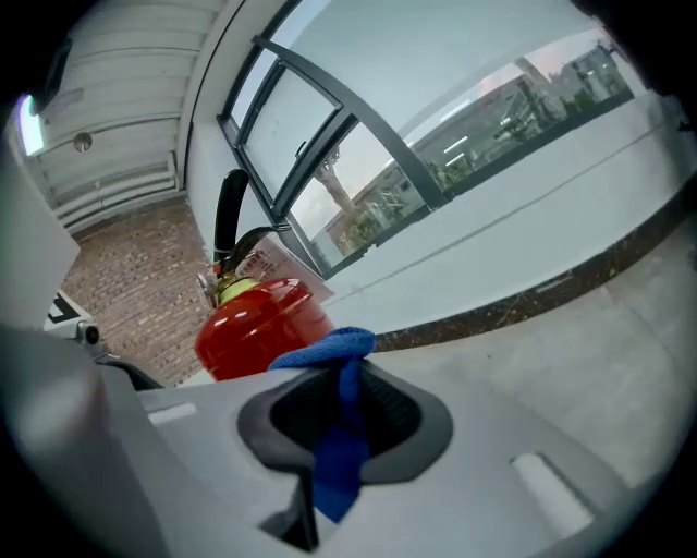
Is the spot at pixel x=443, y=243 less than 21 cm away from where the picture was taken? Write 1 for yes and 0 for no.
0

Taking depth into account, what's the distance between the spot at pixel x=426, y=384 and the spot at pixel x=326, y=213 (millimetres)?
1010 mm

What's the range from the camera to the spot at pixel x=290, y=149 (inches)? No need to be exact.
35 in

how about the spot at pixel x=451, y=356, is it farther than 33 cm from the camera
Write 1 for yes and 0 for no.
1

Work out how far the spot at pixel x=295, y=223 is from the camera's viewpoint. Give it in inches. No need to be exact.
47 in

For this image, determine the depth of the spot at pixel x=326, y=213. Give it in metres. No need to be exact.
1.00 m

